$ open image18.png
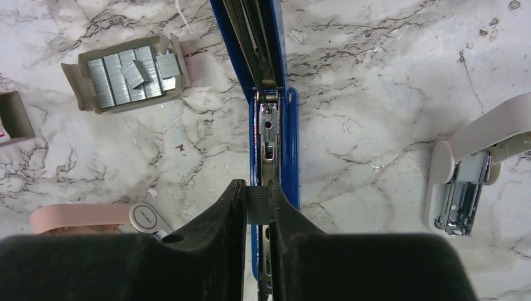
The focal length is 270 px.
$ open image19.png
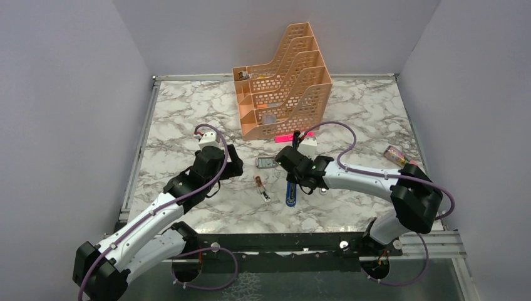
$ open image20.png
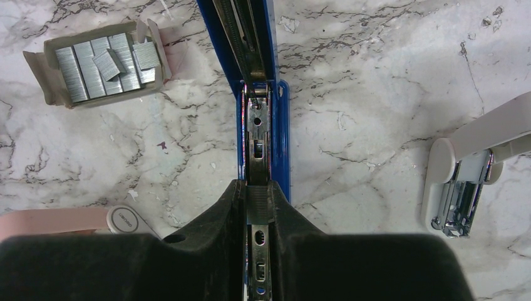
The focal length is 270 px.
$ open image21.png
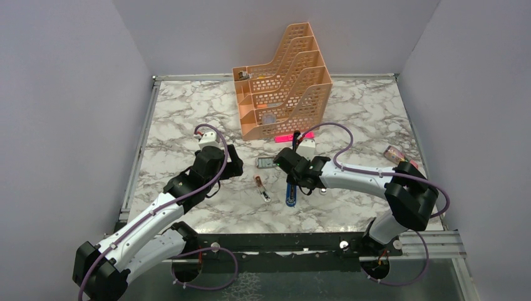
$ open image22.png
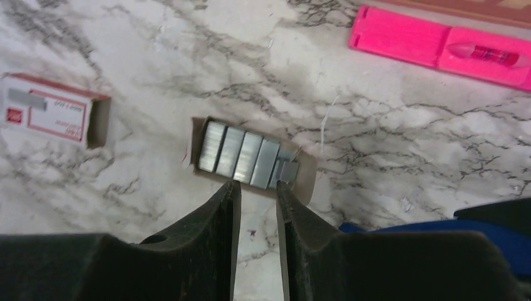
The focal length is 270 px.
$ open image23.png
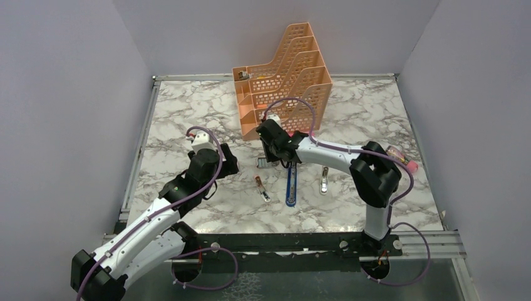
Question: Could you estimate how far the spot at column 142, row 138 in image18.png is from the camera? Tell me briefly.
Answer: It's about 20.8 cm away.

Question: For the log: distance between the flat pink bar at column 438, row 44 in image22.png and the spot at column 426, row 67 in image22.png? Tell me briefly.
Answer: About 1.5 cm.

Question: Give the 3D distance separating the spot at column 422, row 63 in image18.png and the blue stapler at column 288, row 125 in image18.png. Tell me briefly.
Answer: That's roughly 9.0 cm.

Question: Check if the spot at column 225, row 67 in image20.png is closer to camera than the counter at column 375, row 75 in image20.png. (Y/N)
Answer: Y

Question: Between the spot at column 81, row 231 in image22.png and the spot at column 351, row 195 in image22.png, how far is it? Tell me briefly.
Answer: 21.9 cm

